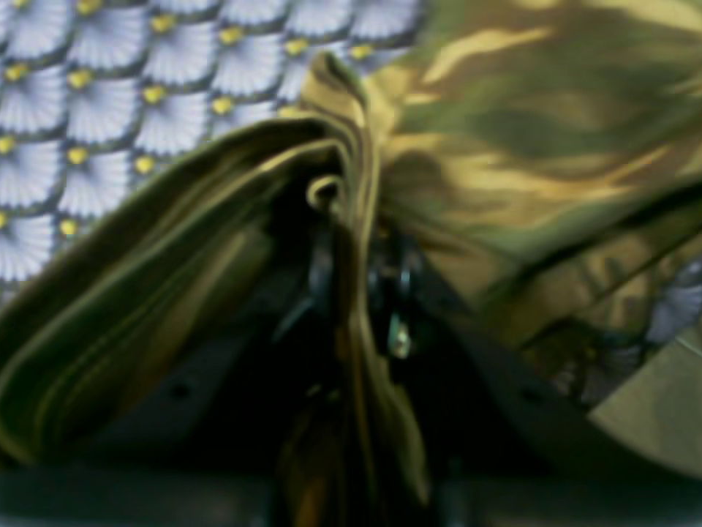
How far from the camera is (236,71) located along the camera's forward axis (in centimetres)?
14.9

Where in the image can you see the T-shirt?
[537, 147]

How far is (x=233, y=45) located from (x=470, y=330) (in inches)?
5.37

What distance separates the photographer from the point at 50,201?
0.148 m

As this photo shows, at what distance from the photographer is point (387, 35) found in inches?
5.94

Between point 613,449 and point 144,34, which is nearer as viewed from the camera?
point 613,449

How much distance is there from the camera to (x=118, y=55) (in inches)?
5.84

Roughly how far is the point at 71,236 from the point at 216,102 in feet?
0.238

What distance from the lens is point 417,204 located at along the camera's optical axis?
0.126m

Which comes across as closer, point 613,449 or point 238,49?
point 613,449

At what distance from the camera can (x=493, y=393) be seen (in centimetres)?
6.3

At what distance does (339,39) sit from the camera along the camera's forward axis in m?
0.151

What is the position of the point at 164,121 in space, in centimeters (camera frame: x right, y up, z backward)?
(-7.0, 5.3, -14.9)

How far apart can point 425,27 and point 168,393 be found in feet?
0.498

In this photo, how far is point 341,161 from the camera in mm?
118

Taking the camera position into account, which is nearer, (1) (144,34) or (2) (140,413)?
(2) (140,413)

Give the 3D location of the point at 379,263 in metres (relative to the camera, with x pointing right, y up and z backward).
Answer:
(0.007, 0.000, -0.101)

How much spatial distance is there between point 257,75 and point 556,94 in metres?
0.106
